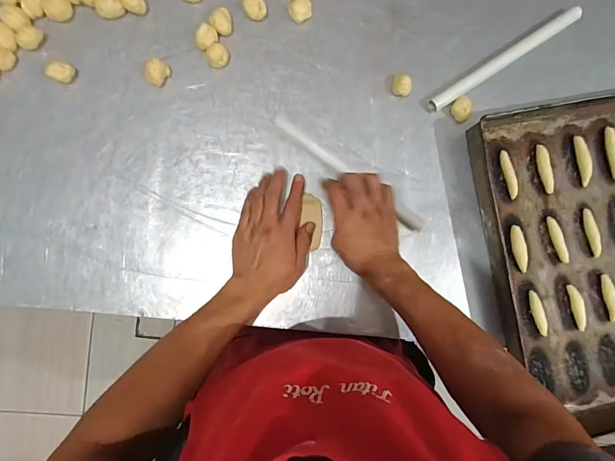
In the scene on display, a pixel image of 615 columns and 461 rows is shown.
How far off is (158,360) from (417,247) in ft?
1.292

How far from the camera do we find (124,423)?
1.191 feet

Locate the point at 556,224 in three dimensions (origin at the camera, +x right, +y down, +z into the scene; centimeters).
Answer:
(40.4, -0.9, 57.6)

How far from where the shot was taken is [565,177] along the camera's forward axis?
0.585 m

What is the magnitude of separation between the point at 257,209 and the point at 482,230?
0.351 m

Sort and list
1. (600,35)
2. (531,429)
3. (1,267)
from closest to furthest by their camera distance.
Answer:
(531,429), (1,267), (600,35)

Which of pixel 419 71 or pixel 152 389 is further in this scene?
pixel 419 71

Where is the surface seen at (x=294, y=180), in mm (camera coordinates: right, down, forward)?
(-17, -72, 563)

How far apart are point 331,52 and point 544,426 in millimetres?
563

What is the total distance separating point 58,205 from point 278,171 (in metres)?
0.314

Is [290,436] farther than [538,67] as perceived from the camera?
No

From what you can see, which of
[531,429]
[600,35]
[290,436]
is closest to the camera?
[290,436]

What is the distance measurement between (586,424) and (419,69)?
63.3 centimetres

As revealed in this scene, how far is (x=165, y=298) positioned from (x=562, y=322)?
2.057 ft

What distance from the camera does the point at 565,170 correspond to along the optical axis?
58.6 centimetres

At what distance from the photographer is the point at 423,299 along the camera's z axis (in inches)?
17.82

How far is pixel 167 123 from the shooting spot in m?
0.577

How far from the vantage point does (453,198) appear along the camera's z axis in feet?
1.907

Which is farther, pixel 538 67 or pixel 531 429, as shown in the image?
pixel 538 67

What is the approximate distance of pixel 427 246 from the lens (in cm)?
58.0

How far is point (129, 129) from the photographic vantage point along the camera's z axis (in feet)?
1.890

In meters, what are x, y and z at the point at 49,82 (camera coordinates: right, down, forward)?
(-0.359, -0.206, 0.574)

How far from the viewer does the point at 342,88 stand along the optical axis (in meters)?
0.595
